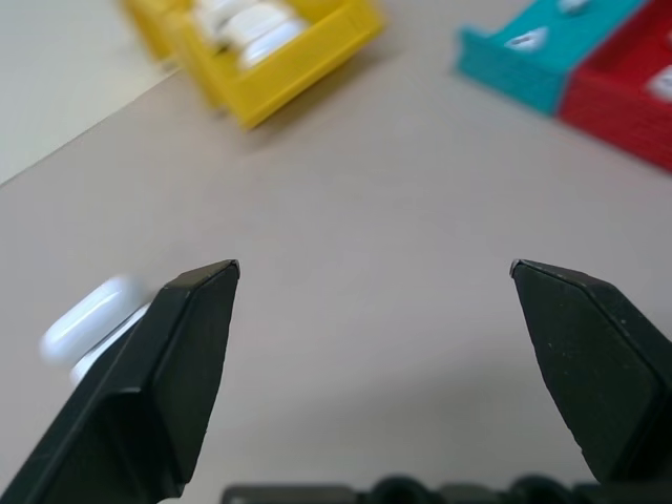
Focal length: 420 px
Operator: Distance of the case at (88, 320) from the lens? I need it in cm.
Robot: 19.6
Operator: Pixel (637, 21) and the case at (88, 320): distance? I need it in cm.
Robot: 33.6
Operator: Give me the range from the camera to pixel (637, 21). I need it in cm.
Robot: 23.4
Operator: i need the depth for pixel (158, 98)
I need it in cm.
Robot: 30.3
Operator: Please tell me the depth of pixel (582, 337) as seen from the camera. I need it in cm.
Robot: 7.6
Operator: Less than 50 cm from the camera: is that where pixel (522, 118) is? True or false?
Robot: True.
